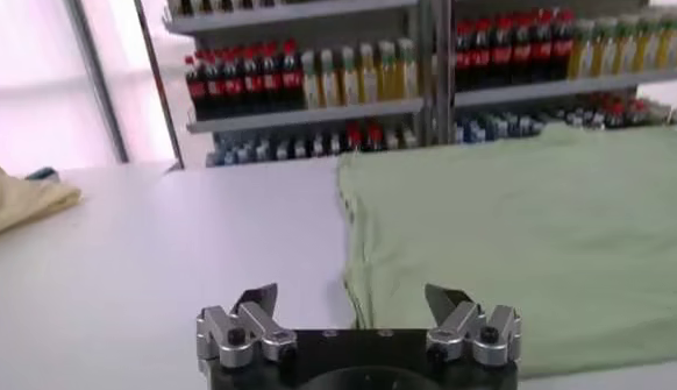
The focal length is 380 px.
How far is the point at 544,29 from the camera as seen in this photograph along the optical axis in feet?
3.847

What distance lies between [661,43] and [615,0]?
200 millimetres

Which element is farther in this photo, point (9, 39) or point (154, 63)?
point (9, 39)

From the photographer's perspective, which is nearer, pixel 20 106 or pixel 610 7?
pixel 610 7

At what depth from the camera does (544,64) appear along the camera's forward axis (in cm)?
121.6

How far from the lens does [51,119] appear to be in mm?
1943

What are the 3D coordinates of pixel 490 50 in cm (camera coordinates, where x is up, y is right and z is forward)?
(45.4, 47.7, 121.2)

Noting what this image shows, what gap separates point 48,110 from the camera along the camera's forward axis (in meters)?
1.923

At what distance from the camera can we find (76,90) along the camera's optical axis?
1.888 m

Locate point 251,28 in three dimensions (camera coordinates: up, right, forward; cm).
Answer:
(57.2, -30.0, 131.2)

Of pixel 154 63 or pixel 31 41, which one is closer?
pixel 154 63

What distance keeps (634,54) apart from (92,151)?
7.921ft

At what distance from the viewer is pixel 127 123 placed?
2016mm

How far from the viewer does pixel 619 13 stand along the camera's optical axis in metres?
1.282

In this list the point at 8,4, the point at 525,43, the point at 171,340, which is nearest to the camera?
the point at 171,340

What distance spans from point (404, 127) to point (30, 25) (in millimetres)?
1810

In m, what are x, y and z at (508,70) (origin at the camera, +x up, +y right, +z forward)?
(0.402, 0.551, 1.247)

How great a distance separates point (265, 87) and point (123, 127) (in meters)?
1.183

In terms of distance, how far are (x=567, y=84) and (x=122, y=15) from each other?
1.915m

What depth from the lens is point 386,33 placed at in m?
1.334

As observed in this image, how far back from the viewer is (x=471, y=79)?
1.261 m

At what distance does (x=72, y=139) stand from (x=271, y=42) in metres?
1.401

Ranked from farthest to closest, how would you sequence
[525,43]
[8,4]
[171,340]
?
[8,4] > [525,43] > [171,340]
